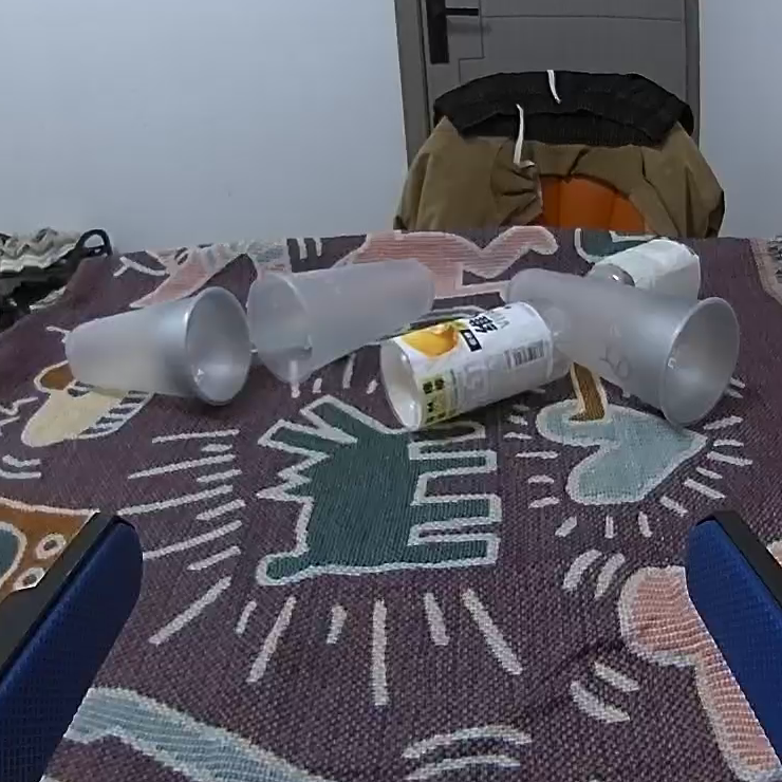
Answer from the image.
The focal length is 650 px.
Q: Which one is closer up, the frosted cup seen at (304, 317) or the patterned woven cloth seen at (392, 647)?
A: Should be the patterned woven cloth.
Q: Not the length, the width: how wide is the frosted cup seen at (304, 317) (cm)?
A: Close to 7.2 cm.
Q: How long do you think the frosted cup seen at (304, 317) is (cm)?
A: About 15.4 cm.
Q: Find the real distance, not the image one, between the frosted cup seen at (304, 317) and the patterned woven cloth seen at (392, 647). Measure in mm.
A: ~262 mm
